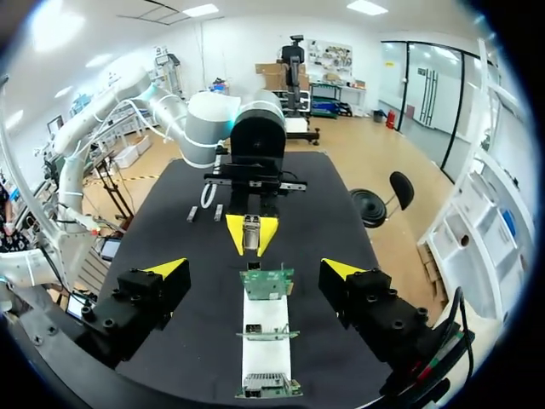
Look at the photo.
[request] Depth check: is the spot at (129, 146) in front of the spot at (216, 112) from the camera's point of view?
[reply] No
[request] Tell me how far into the scene the spot at (280, 84) sits, measured from the camera.
[reply] Depth: 2.78 m.
[request] What's the distance from my viewpoint to the spot at (334, 142)?
[reply] Looks like 2.42 m.
[request] Is the camera closer to the spot at (241, 304) than to the spot at (320, 82)?
[reply] Yes
[request] I'd like the distance from the camera to the spot at (374, 70).
[reply] It's roughly 2.81 m from the lens.
[request] What's the straight distance from the spot at (374, 70) over to the spot at (216, 112)?
[reply] Approximately 4.72 m.
